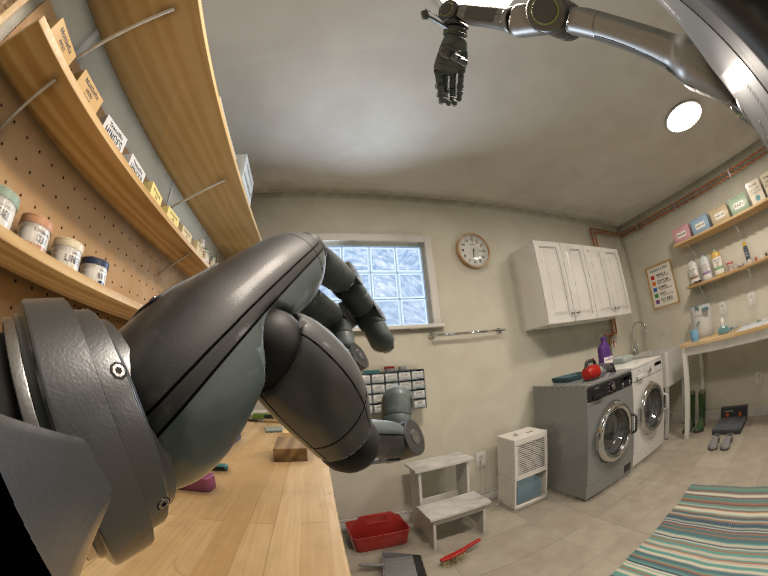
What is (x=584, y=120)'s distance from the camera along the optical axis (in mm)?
1431

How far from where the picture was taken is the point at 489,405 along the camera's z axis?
203.6 cm

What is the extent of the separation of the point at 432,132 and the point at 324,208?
0.96 meters

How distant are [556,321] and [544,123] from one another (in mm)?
1383

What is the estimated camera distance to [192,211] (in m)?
1.23

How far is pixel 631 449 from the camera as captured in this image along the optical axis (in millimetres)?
1542

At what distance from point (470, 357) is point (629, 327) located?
2.20 metres

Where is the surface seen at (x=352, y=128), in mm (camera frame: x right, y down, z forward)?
(-181, -914, 1571)

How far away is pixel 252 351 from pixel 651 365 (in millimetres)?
2957

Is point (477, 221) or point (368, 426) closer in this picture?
point (368, 426)

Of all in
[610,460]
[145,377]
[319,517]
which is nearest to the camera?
[145,377]

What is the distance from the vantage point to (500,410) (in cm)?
204.4

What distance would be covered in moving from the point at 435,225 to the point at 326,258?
2.28 meters

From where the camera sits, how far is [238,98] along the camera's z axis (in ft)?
3.98

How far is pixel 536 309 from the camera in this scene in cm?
210.7

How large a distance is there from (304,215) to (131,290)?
4.983 feet

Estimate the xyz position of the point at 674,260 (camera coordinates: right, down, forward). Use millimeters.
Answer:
(3160, -299, 2219)

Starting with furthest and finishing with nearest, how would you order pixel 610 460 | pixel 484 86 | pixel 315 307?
pixel 610 460 > pixel 484 86 > pixel 315 307

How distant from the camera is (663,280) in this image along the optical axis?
2.37 metres

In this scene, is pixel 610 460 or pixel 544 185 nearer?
pixel 610 460

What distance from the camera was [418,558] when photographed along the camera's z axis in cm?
119.3

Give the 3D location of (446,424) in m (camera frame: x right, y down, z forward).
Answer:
(0.434, 0.947, 1.933)

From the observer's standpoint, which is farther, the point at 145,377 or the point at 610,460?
the point at 610,460
